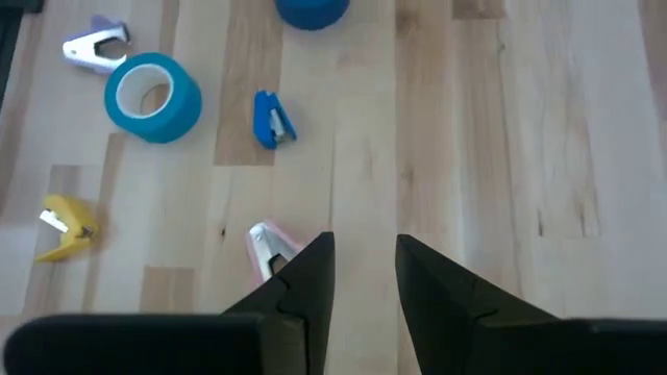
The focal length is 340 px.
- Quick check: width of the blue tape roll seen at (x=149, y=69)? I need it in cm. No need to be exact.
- 7 centimeters
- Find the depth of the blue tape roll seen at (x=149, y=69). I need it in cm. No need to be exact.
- 25 centimeters
